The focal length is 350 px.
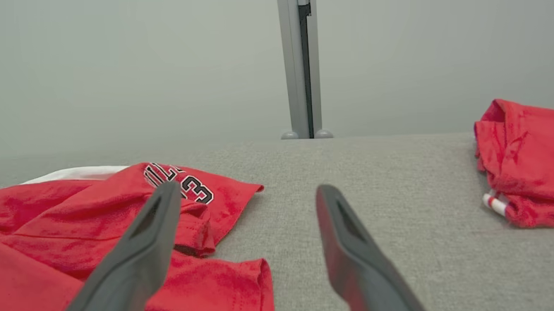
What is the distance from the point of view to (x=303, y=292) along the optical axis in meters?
0.22

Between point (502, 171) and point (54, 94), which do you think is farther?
point (54, 94)

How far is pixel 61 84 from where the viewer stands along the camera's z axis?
0.80m

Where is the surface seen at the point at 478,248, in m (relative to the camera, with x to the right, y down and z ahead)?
(0.136, 0.063, 0.239)

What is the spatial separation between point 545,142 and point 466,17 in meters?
0.38

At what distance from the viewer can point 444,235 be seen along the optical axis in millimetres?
252

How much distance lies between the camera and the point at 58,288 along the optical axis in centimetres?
19.8

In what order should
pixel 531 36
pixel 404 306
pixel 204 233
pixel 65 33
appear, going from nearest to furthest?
pixel 404 306, pixel 204 233, pixel 531 36, pixel 65 33

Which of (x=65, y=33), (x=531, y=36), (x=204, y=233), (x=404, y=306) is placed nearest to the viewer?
(x=404, y=306)

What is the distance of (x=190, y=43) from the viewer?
0.70 meters

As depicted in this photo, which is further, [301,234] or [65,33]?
[65,33]

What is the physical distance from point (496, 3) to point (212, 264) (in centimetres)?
61.8

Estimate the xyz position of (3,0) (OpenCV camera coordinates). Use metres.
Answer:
(-0.601, -0.343, 0.721)

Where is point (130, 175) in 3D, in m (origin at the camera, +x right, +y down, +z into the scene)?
(-0.117, 0.016, 0.267)

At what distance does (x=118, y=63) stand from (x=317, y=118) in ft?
1.48

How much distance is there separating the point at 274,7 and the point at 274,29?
0.04m

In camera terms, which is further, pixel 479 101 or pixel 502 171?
pixel 479 101

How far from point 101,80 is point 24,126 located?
0.32m

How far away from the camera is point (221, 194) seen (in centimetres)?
30.4

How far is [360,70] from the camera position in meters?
0.67

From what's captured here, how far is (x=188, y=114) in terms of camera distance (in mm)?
775

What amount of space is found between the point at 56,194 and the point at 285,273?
0.22 metres

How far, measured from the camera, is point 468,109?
0.67 m
